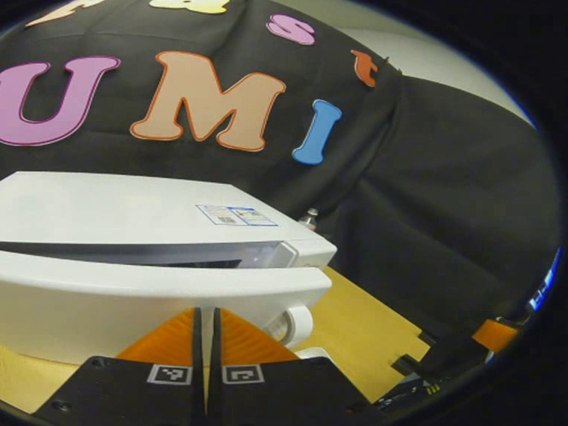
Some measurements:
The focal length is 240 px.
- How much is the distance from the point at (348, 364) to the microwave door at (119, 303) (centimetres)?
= 42.7
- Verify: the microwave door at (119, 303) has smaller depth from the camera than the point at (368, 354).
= Yes
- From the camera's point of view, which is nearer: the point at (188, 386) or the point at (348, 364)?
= point at (188, 386)
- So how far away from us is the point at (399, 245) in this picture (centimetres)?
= 86.7
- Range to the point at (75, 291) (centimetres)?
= 8.0
